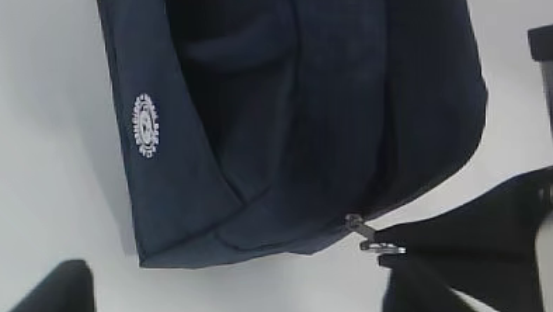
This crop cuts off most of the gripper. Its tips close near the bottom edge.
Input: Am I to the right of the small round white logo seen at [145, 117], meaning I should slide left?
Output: yes
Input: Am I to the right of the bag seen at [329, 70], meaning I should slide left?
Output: no
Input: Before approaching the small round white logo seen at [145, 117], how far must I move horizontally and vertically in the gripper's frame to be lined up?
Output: You'd move 0.046 meters to the left and 0.049 meters down.
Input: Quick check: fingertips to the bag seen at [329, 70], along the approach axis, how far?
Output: It's 0.145 meters.
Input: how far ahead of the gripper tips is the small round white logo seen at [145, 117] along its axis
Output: Looks like 0.229 meters.
